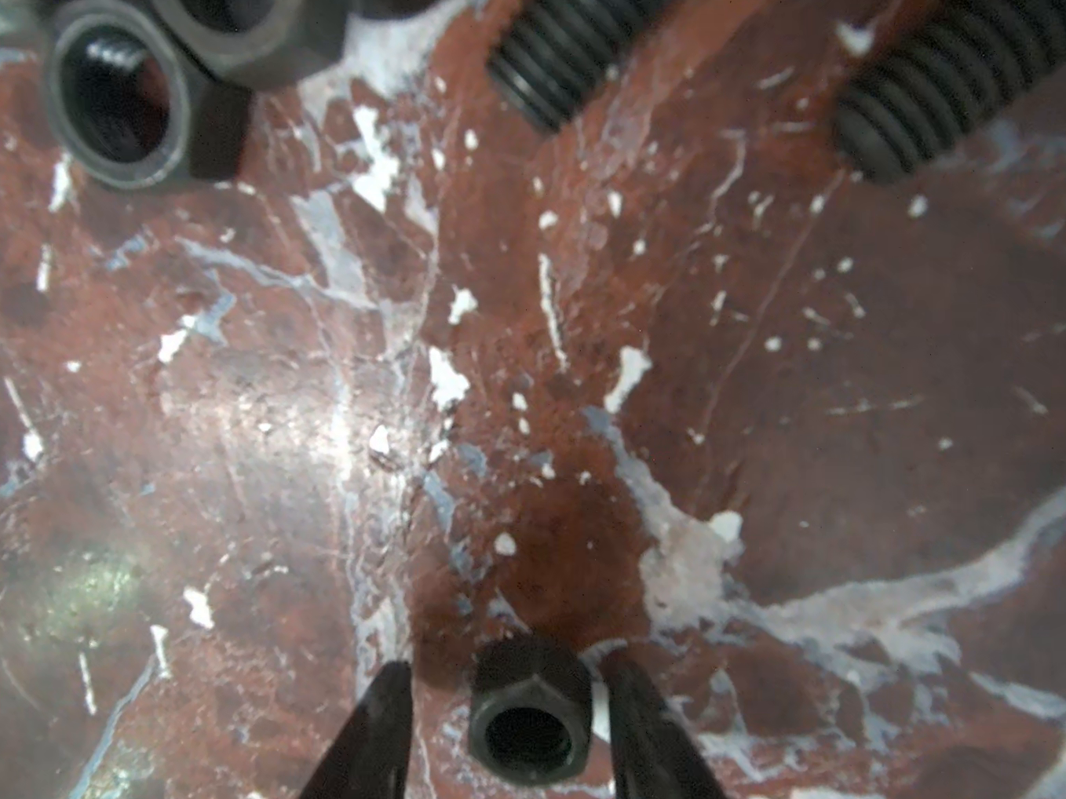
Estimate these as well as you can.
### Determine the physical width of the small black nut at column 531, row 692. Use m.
0.020 metres

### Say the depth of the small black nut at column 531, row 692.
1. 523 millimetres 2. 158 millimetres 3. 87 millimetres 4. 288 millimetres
3

